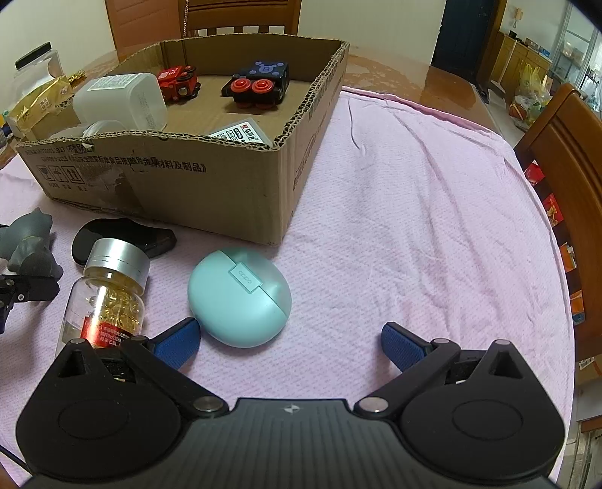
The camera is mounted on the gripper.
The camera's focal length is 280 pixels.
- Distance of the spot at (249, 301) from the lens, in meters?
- The spot at (249, 301) sits about 0.136 meters away.
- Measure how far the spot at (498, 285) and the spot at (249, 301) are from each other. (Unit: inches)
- I'd say 6.7 inches.
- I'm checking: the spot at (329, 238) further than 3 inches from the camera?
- yes
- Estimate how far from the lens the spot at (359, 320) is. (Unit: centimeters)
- The depth is 15.3 centimeters.
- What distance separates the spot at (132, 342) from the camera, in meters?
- I'd estimate 0.082 meters.
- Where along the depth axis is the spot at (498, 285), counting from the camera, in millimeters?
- I'd say 161 millimeters.
